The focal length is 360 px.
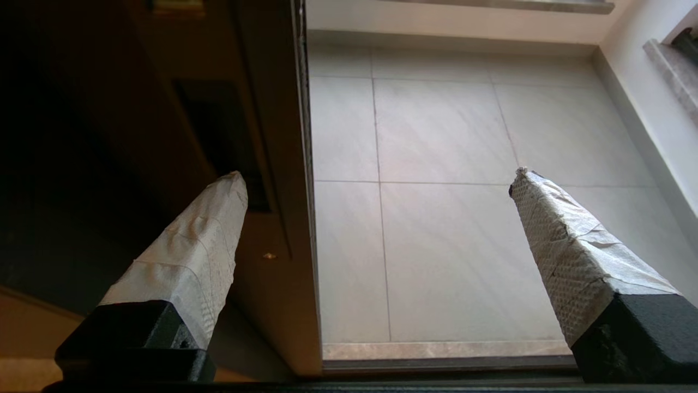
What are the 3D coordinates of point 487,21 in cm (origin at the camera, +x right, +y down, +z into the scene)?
(68.0, -90.1, 171.9)

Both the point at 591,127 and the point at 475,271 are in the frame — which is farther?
the point at 591,127

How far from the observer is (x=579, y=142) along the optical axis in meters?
1.596

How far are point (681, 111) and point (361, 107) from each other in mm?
1307

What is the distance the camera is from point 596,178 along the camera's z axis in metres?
1.504

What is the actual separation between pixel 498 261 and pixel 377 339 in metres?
0.530

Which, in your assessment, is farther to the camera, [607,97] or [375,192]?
[607,97]

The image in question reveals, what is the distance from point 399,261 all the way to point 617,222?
91.5cm

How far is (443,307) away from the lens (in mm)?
1194

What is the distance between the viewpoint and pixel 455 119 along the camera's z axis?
160.3 cm

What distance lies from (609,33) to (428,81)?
982 mm

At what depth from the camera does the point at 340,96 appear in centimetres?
162.3

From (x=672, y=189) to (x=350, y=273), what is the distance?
4.539 ft

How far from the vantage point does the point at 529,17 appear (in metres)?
1.703

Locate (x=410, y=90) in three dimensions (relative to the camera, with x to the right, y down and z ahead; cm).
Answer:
(29.4, -54.2, 167.3)

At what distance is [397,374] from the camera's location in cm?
102.9

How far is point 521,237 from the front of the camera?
4.366 ft

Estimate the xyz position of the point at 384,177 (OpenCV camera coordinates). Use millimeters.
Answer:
(142, -111, 1427)

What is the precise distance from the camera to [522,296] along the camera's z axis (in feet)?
4.032

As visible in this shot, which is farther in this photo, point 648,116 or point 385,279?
point 648,116

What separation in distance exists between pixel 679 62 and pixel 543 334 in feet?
4.204
